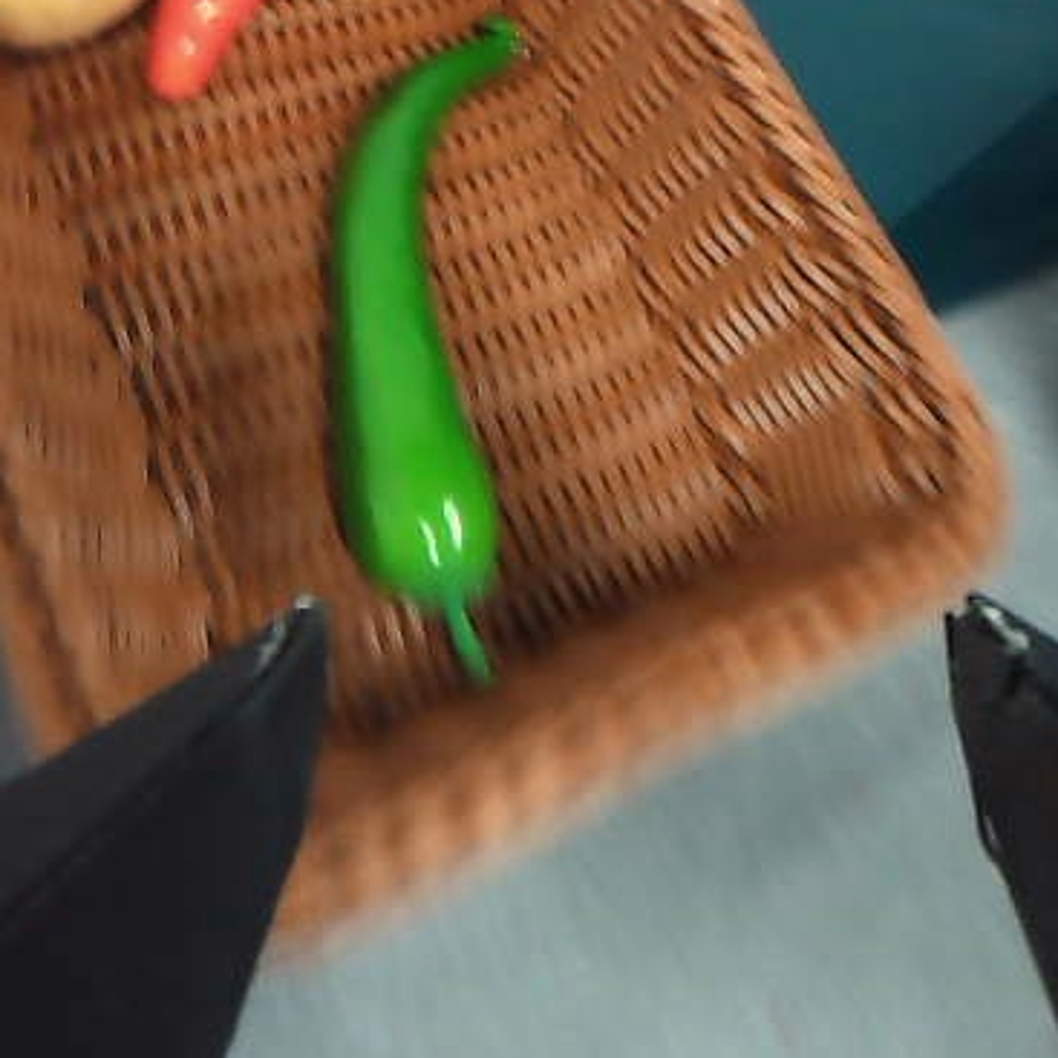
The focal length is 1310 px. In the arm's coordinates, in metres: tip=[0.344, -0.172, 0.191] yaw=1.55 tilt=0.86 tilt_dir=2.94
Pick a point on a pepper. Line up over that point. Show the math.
Pepper: at (422, 514)
Where the gripper would land: (516, 822)
Error right in the picture ≈ -0.020 m
Error up in the picture ≈ 0.064 m
Picture right, in the arm's axes = (cos(yaw), sin(yaw)) = (cos(1.55), sin(1.55)) = (0.021, 1.000)
Picture up, in the arm's axes = (-sin(yaw), cos(yaw)) = (-1.000, 0.021)
Move = error right × picture right + error up × picture up = -0.020 × (0.021, 1.000) + 0.064 × (-1.000, 0.021) = (-0.064, -0.019) m
New position = tip + move = (0.344, -0.172) + (-0.064, -0.019) = (0.280, -0.191) m
Length of the move = √((-0.064)² + (-0.019)²) = 0.067 m
Lined up before the move (within 0.02 m)? 0.067 ≥ 0.02, so no
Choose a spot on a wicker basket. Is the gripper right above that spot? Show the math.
Wicker basket: at (727, 413)
Where the gripper would land: (516, 822)
Error right in the picture ≈ 0.052 m
Error up in the picture ≈ 0.104 m
Picture right, in the arm's axes = (cos(yaw), sin(yaw)) = (cos(1.55), sin(1.55)) = (0.021, 1.000)
Picture up, in the arm's axes = (-sin(yaw), cos(yaw)) = (-1.000, 0.021)
Move = error right × picture right + error up × picture up = 0.052 × (0.021, 1.000) + 0.104 × (-1.000, 0.021) = (-0.103, 0.054) m
New position = tip + move = (0.344, -0.172) + (-0.103, 0.054) = (0.241, -0.118) m
Length of the move = √((-0.103)² + 0.054²) = 0.116 m
Lined up (within 0.02 m)? 0.116 ≥ 0.02, so no
